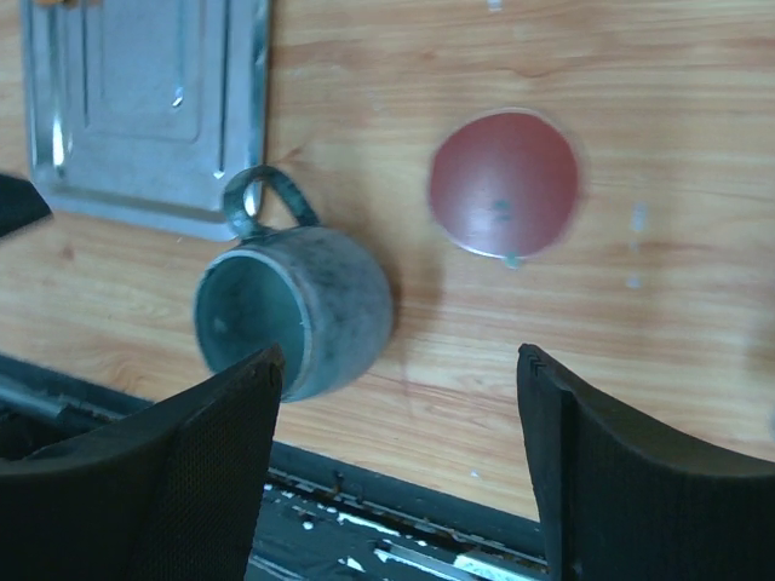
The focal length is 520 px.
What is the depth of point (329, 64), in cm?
31.8
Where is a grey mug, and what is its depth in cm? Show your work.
Location: (322, 271)
Endpoints: (210, 265), (391, 315)
Size in the image = √((391 − 210)² + (315 − 265)²) = 188 px
Real size ≈ 9.9 cm
Distance = focal length × real size / size in the image = 520 × 9.9 / 188 = 27.4 cm
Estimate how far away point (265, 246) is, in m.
0.256
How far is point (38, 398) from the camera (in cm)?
52.0
